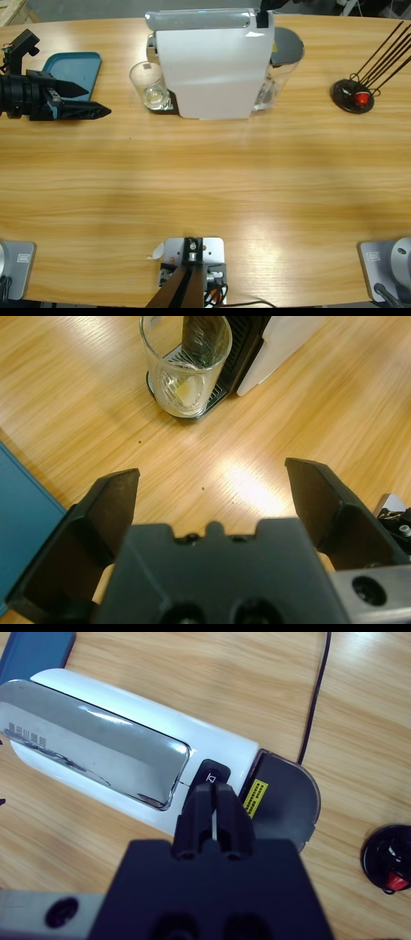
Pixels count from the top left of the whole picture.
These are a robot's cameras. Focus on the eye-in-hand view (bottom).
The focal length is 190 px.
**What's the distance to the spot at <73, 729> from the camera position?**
13.5cm

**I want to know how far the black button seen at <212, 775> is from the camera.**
12.4cm

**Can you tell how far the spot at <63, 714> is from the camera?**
13.7cm

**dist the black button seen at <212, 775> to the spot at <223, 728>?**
24.3cm

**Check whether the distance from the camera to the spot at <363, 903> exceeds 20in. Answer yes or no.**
No

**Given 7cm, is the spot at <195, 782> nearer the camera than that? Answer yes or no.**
No

